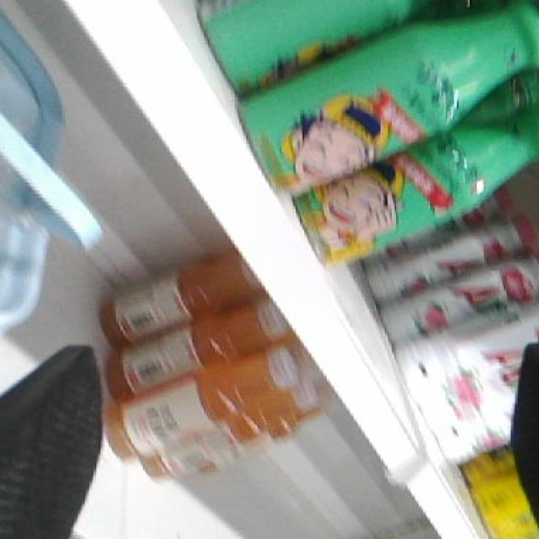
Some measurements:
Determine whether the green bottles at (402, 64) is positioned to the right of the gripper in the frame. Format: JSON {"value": true}
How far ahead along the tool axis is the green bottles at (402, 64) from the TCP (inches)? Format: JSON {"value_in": 11.7}
